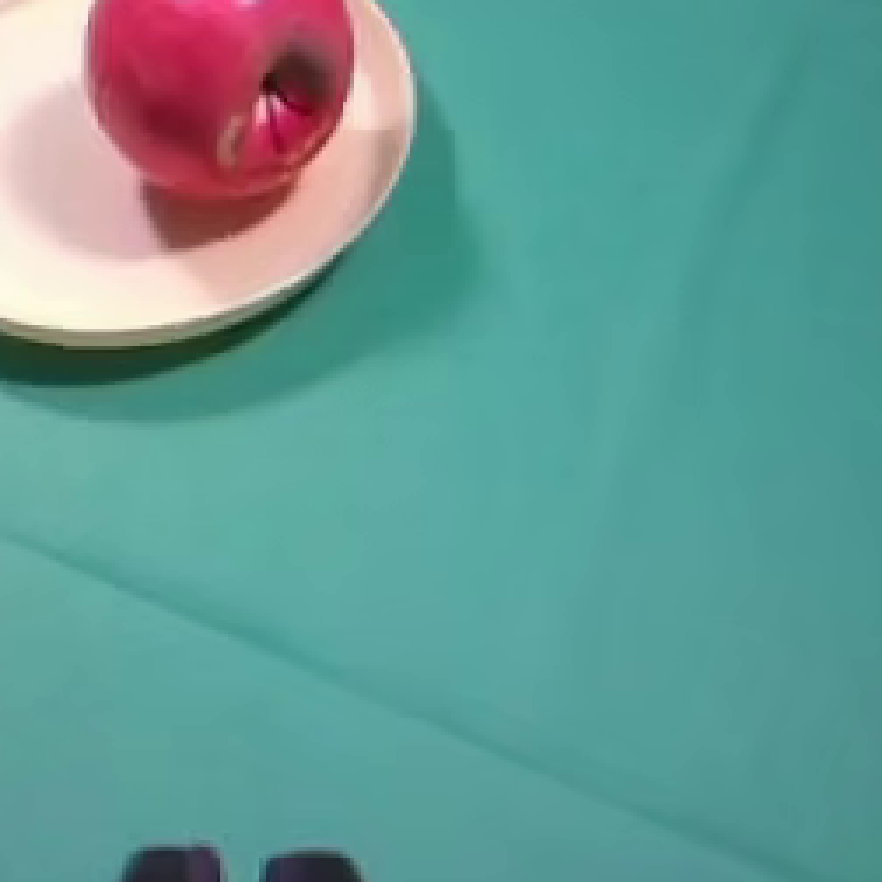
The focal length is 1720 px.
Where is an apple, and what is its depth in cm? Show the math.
Pixel: (215, 57)
Endpoints: (85, 61), (355, 61)
Size in pixels = 355 - 85 = 270 px
True size ≈ 7.9 cm
Depth = focal length × true size / size in pixels = 1720 × 7.9 / 270 = 50.3 cm
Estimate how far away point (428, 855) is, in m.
0.430
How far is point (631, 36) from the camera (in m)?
0.588
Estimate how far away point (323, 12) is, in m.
0.494
